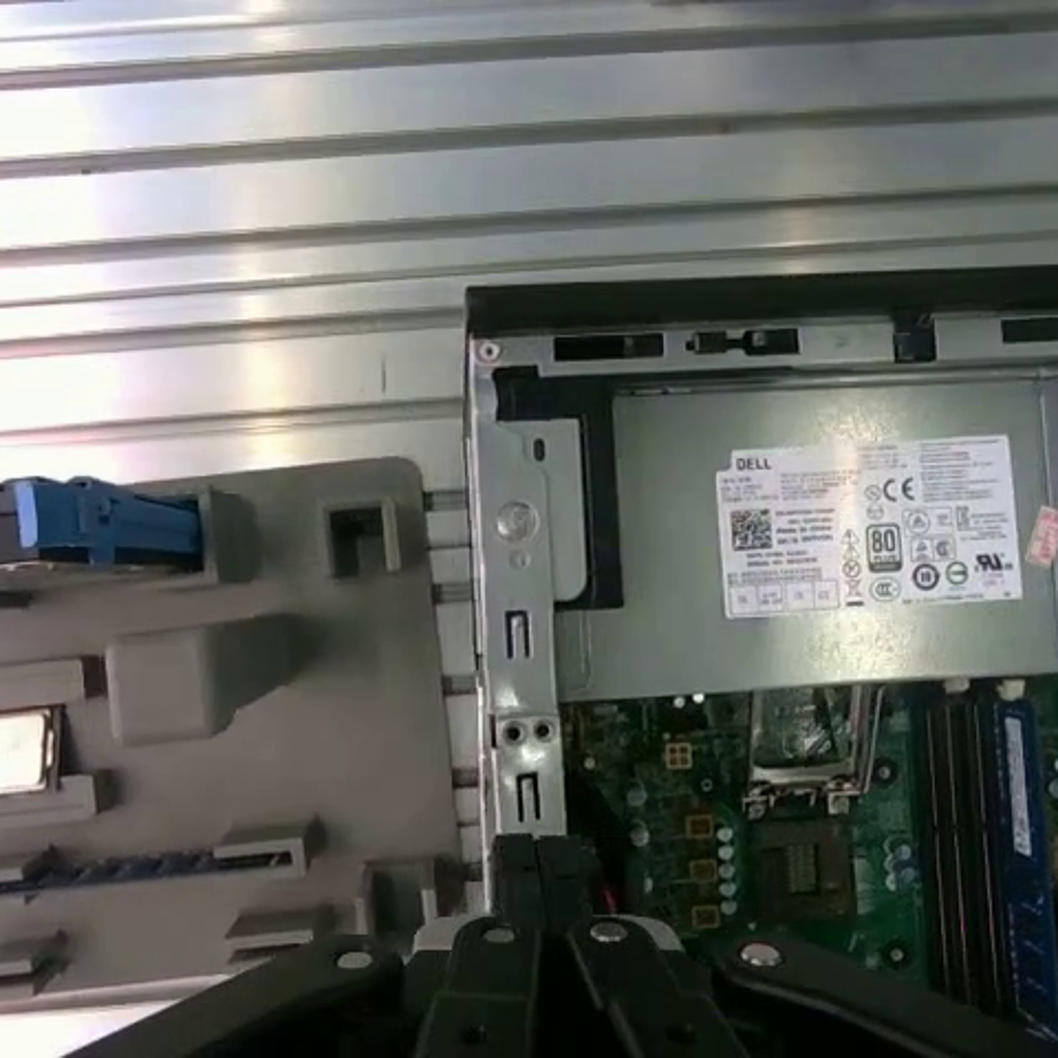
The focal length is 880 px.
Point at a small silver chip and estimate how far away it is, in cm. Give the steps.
Position in the image: (14, 743)
Opposite edges: (12, 713), (12, 792)
Apparent size = 792 − 713 = 79 px
Real size ≈ 3.2 cm
Depth = focal length × real size ÷ apparent size = 880 × 3.2 ÷ 79 = 35.6 cm
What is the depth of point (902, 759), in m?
0.360
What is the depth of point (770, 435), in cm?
22.2
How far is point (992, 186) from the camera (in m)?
0.391
